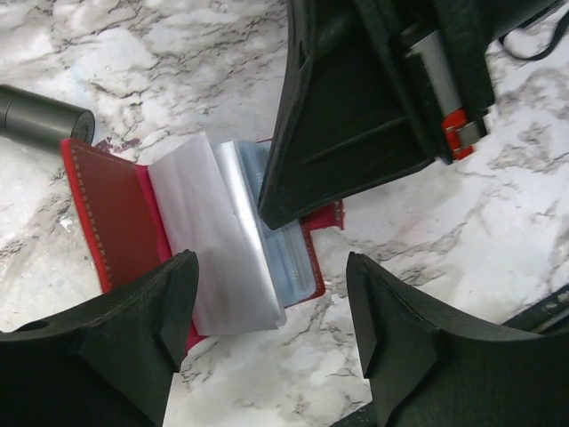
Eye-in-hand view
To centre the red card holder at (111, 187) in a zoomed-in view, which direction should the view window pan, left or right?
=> Left
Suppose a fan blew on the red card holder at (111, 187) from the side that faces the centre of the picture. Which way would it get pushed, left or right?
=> Left
